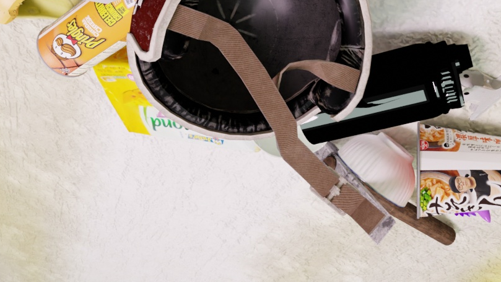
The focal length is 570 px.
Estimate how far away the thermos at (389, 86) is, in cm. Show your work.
Edge pixels: (301, 125), (460, 88)
True span across the line of sight: about 18.8 cm
Span in the image = sqrt((460 - 301)^2 + (125 - 88)^2) = 163 px
Distance = focal length * true span / span in the image = 570 * 18.8 / 163 = 65.7 cm
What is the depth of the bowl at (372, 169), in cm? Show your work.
Edge pixels: (344, 143), (411, 197)
True span across the line of sight: about 11.9 cm
Span in the image = sqrt((411 - 344)^2 + (197 - 143)^2) = 86 px
Distance = focal length * true span / span in the image = 570 * 11.9 / 86 = 78.9 cm
